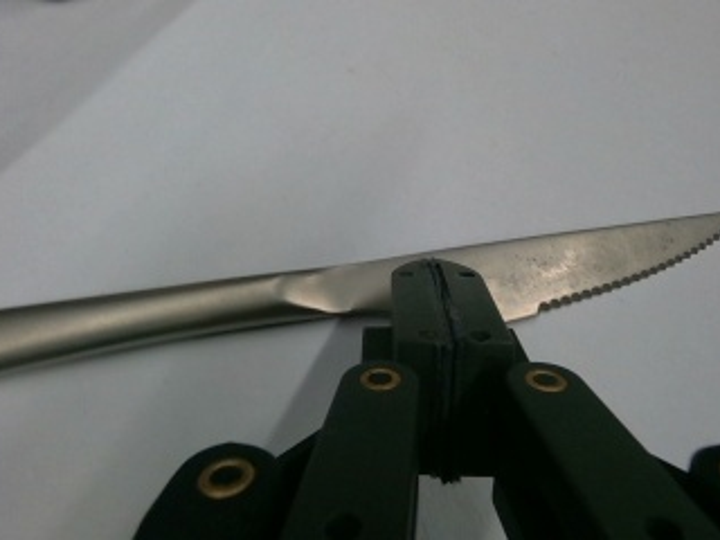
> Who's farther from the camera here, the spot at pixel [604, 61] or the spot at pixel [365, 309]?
The spot at pixel [604, 61].
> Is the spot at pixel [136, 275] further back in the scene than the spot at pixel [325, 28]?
Nope.
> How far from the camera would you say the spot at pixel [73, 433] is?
10.2 cm.
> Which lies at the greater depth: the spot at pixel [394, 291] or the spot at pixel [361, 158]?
The spot at pixel [361, 158].
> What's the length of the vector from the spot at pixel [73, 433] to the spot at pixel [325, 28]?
13.5 cm.
